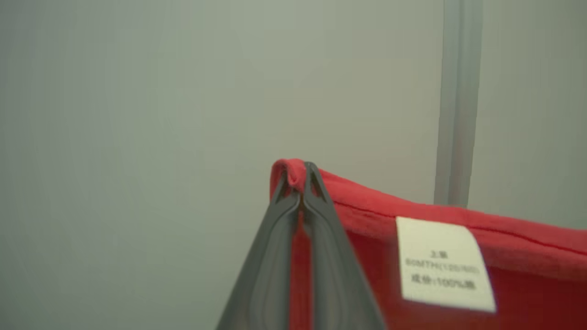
Question: Does the gap between the lens and the point at (185, 307) exceed 900 mm?
Answer: no

Question: What's the camera's distance to the point at (53, 182) (mm)?
Answer: 363 mm

Question: At what distance from the camera does the point at (207, 120) appear (mm)?
Answer: 353 mm

Question: how far away is the point at (369, 103) from the camera in this shot
Answer in mm.
Answer: 357 mm

